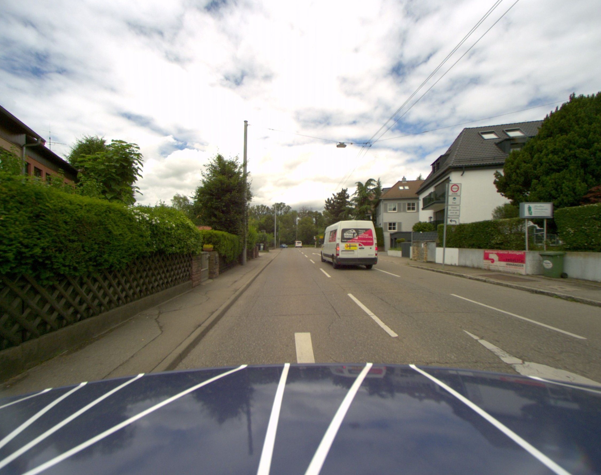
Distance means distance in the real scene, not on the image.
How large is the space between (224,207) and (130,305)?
8.13 m

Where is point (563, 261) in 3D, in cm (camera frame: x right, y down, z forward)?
(913, 87, 901)

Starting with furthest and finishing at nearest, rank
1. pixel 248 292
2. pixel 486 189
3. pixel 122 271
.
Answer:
pixel 486 189 > pixel 248 292 > pixel 122 271

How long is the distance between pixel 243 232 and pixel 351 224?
225 inches

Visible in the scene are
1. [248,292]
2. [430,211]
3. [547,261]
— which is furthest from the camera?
[430,211]

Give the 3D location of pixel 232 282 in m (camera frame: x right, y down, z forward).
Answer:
(-2.62, 1.71, 9.08)

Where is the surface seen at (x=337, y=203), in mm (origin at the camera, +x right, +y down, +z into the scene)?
(7725, -7317, 52619)

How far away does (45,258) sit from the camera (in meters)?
2.59

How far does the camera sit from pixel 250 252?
56.6 ft

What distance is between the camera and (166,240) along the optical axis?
519cm

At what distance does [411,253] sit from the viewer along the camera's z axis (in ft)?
62.1

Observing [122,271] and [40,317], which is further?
[122,271]

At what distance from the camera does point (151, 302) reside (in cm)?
497

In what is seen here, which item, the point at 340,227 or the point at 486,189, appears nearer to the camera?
the point at 340,227

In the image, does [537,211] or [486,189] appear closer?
[537,211]

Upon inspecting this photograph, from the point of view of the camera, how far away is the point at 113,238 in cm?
355

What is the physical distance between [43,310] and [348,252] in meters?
9.93

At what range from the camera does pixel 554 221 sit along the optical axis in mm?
10802

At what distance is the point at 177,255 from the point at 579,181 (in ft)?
45.9

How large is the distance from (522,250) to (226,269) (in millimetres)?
12169

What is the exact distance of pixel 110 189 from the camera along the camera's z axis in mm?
10528

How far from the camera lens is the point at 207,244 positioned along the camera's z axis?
946 cm

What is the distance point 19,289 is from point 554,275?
13.4m
